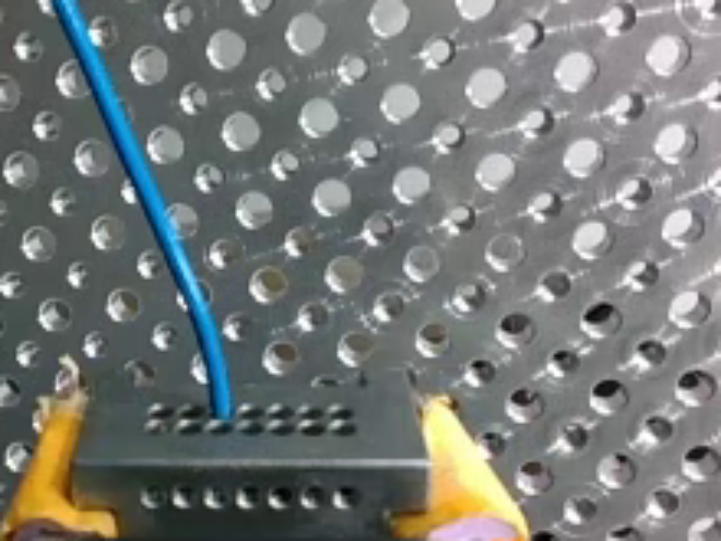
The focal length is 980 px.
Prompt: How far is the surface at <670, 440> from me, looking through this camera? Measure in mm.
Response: 259 millimeters

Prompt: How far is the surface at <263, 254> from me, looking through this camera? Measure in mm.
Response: 254 millimeters

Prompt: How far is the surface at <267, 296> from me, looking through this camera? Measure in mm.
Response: 257 millimeters

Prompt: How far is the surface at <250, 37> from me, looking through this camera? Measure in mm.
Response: 242 millimeters

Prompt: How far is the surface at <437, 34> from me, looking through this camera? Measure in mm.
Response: 239 millimeters

